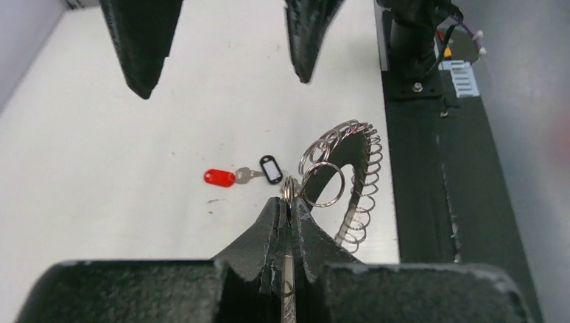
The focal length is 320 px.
The spot at (x=485, y=91) appears at a camera distance of 419 mm.
The spot at (x=364, y=111) appears at a camera distance of 436 mm.
The spot at (x=285, y=91) appears at a camera distance of 480 mm.
The spot at (x=357, y=255) appears at a camera distance of 340 mm.
The spot at (x=110, y=119) appears at a camera distance of 517 mm.
The spot at (x=143, y=131) appears at a camera distance of 493 mm.
